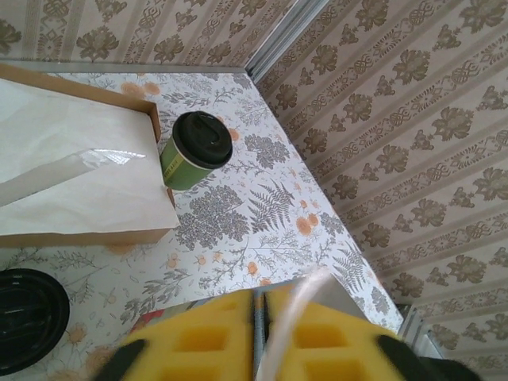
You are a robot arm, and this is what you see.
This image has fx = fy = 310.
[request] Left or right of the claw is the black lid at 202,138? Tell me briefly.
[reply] From what I can see, left.
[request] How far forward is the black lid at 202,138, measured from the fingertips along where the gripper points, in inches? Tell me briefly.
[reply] Around 12.8 inches to go.
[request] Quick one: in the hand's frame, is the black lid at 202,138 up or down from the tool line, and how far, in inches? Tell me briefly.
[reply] Shift 1.7 inches down.
